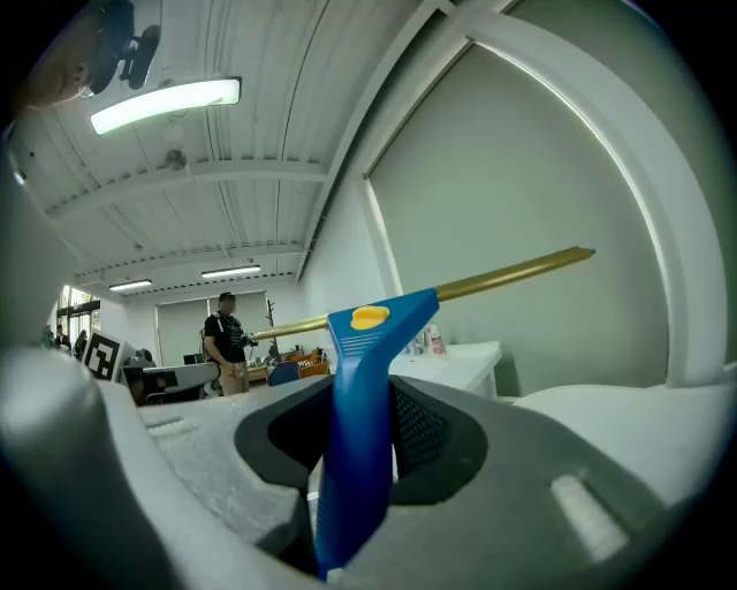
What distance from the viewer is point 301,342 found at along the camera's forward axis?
445.8cm

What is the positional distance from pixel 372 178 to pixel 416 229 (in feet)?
2.816

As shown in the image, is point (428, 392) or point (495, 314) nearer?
point (428, 392)

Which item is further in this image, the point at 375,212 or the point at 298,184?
the point at 298,184

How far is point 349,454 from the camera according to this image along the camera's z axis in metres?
0.071

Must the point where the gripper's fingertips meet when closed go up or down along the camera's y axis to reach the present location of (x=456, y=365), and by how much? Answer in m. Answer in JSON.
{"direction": "down", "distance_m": 0.299}

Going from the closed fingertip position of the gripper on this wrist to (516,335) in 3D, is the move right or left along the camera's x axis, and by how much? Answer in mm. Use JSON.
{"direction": "right", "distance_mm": 771}

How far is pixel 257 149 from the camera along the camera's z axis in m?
1.231

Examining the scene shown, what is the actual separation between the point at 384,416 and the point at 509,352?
1.029m

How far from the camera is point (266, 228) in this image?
253.9 centimetres

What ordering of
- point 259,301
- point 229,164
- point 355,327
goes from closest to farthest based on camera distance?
1. point 355,327
2. point 229,164
3. point 259,301

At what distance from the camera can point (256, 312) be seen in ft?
13.874

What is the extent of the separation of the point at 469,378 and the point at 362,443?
26.67 inches

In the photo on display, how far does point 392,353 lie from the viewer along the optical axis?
10.2 centimetres

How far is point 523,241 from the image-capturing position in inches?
25.53

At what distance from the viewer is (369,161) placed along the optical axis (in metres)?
1.483

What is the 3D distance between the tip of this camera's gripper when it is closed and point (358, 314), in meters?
0.041

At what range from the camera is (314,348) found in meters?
4.073

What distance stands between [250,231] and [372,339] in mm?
3225

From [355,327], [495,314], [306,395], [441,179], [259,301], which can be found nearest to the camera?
[306,395]

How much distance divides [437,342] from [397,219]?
102.2cm

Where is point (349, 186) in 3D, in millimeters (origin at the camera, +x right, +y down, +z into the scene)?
(-192, -1147, 1677)

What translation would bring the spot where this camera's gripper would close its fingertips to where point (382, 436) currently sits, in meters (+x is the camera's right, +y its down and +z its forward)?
(0.015, 0.025, -0.027)

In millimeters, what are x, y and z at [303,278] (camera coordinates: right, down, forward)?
(-1683, -404, 4399)

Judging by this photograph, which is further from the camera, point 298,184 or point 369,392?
point 298,184

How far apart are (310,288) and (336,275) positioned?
1.751 meters

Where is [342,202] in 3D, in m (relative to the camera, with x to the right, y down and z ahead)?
(-0.289, -1.061, 1.870)
